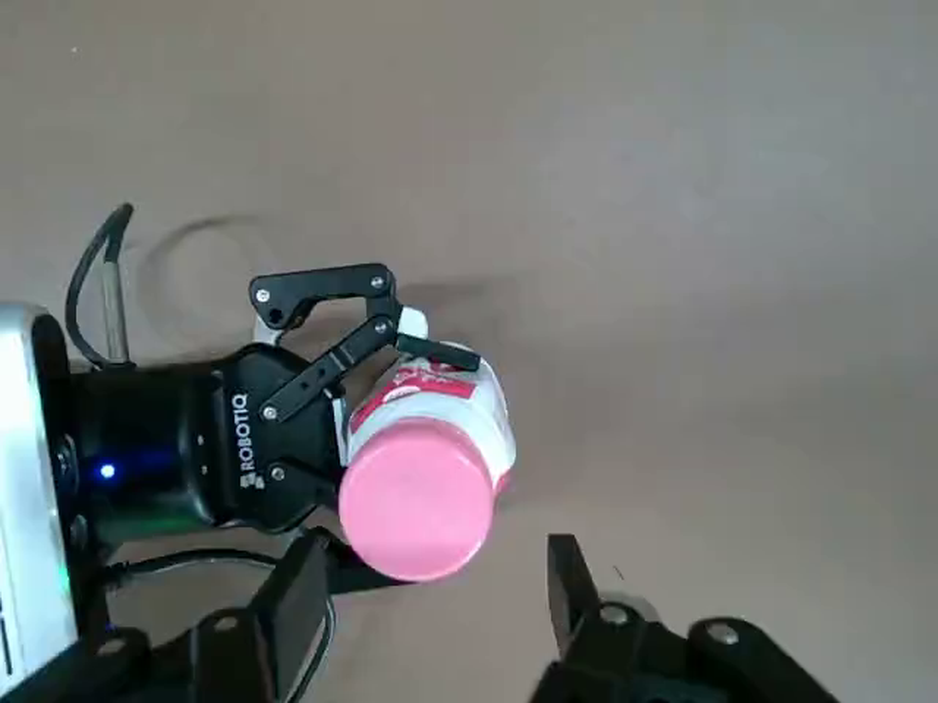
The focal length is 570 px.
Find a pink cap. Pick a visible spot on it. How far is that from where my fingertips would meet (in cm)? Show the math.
Where the fingertips would meet: at (440, 552), depth ≈ 15.6 cm
Pink cap: at (415, 494), depth ≈ 14.1 cm
Forward = object depth - fingertip depth = 14.1 - 15.6 = -1.5 cm
Right of the fingertips ≈ -0.5 cm
Down from the fingertips ≈ -2.0 cm
Total distance = √(forward² + right² + down²) = √((-1.5)² + (-0.5)² + (-2.0)²) = 2.5 cm
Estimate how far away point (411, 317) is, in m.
0.257
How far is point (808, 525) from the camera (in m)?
0.355
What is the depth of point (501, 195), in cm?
33.7
